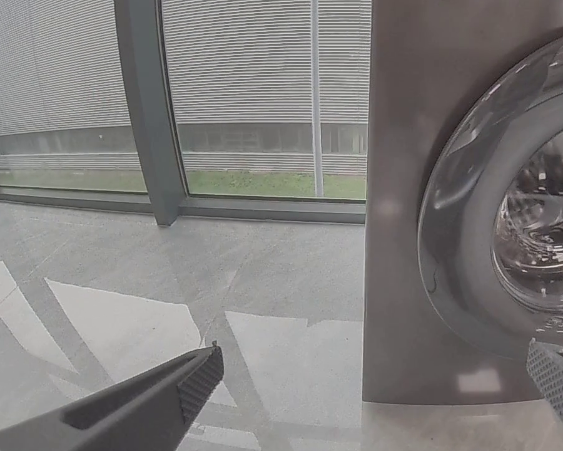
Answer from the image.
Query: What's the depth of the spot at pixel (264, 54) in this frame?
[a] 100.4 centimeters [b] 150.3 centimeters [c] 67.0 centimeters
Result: a
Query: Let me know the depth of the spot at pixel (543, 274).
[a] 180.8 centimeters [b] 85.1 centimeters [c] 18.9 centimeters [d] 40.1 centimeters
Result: d
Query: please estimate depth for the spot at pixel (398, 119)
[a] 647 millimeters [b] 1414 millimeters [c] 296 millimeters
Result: c
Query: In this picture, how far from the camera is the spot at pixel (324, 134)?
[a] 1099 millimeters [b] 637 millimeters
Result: a
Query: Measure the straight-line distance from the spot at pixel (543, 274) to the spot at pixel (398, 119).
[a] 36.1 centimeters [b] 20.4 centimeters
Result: a
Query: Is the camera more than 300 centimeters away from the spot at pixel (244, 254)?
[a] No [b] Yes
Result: a
